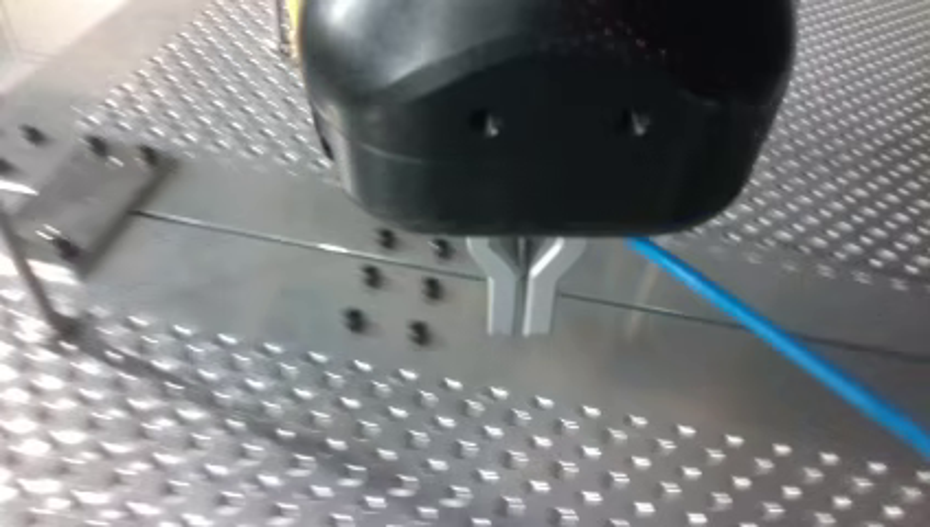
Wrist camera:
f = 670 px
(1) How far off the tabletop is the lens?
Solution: 23.7 cm
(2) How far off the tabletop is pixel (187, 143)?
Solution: 0.0 cm
